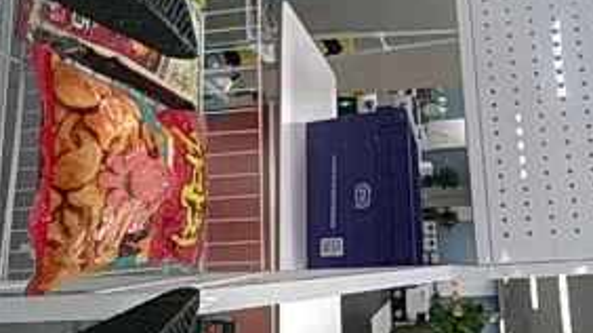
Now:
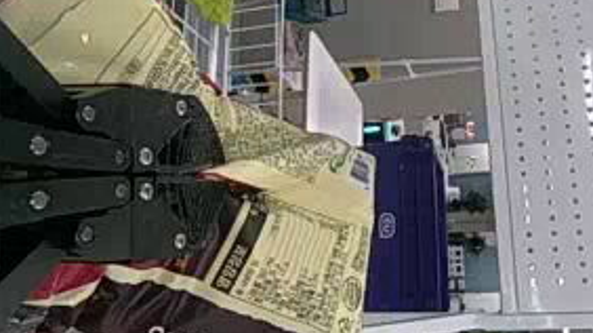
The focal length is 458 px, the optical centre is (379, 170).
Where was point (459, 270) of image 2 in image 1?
[432, 244]
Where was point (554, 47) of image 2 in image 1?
[527, 24]
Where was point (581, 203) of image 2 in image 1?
[551, 174]
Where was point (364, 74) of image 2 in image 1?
[337, 47]
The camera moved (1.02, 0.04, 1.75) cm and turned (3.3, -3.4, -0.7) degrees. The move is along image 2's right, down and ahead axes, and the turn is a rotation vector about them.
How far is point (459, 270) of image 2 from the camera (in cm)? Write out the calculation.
Match in image 1: (432, 244)
Lens distortion: small
With the camera's turn undone = (432, 244) rotated by (-3.3, 3.4, 0.7) degrees = (459, 273)
Parallax in y = 273 - 270 = 3 px, too small to triangulate
Depth ≈ 1246.4 cm
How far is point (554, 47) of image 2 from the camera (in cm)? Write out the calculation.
Match in image 1: (527, 24)
Lens distortion: small
With the camera's turn undone = (527, 24) rotated by (-3.3, 3.4, 0.7) degrees = (557, 52)
Parallax in y = 52 - 47 = 5 px, too small to triangulate
Depth ≈ 48.9 cm
